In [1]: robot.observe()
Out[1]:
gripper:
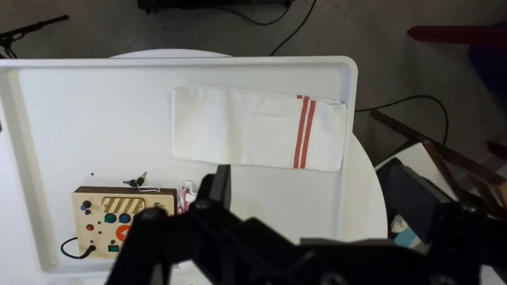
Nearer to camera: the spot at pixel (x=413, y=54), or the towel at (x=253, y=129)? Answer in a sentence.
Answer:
Looking at the spot at pixel (x=413, y=54) and the towel at (x=253, y=129), the camera sits closer to the towel at (x=253, y=129).
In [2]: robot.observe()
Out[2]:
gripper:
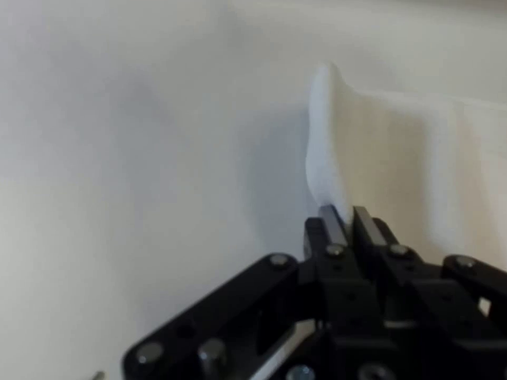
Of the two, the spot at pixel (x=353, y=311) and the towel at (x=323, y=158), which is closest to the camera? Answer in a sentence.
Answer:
The spot at pixel (x=353, y=311) and the towel at (x=323, y=158) differ in depth, and the closer of them is the spot at pixel (x=353, y=311).
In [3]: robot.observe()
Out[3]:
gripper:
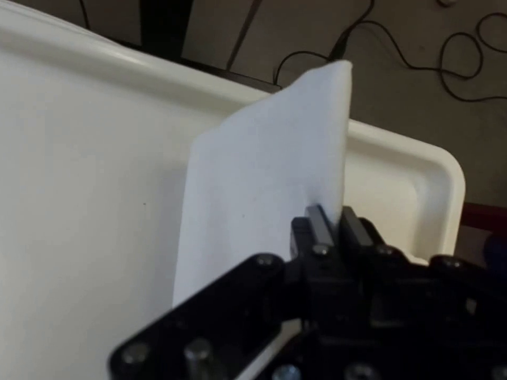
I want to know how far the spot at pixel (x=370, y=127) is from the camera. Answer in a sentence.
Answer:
The range from the camera to the spot at pixel (x=370, y=127) is 277 mm.
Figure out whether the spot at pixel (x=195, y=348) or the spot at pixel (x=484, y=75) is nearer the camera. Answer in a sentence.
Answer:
Out of the spot at pixel (x=484, y=75) and the spot at pixel (x=195, y=348), closest to the camera is the spot at pixel (x=195, y=348).
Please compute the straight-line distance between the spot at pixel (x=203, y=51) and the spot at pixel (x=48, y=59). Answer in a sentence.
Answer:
Taking depth into account, the spot at pixel (x=203, y=51) and the spot at pixel (x=48, y=59) are 806 mm apart.
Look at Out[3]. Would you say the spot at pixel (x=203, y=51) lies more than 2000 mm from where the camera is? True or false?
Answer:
false
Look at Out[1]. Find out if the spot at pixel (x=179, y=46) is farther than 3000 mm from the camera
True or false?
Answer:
false
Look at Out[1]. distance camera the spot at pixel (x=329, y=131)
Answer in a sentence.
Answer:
The distance between the lens and the spot at pixel (x=329, y=131) is 559 mm.
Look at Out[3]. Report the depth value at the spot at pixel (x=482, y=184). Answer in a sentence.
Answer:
The photo places the spot at pixel (x=482, y=184) at a depth of 1263 mm.
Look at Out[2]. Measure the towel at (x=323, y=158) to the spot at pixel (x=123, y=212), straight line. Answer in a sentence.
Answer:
The towel at (x=323, y=158) and the spot at pixel (x=123, y=212) are 103 mm apart.
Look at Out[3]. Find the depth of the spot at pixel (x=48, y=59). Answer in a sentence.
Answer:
By my estimate, the spot at pixel (x=48, y=59) is 247 mm from the camera.
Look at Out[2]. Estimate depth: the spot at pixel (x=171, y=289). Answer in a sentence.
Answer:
The depth of the spot at pixel (x=171, y=289) is 201 mm.
